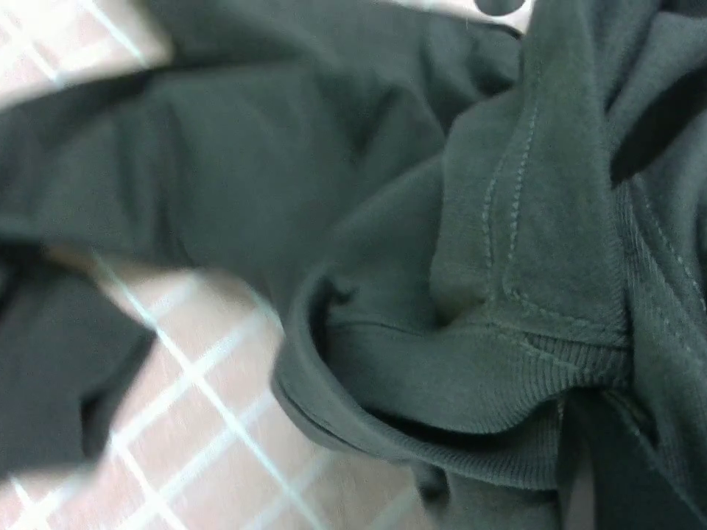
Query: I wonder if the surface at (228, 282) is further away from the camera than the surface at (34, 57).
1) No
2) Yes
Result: 1) No
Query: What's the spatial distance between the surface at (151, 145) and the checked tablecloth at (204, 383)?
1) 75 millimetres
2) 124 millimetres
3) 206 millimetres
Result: 2) 124 millimetres
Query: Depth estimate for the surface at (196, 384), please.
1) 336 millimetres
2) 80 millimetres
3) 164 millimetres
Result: 1) 336 millimetres
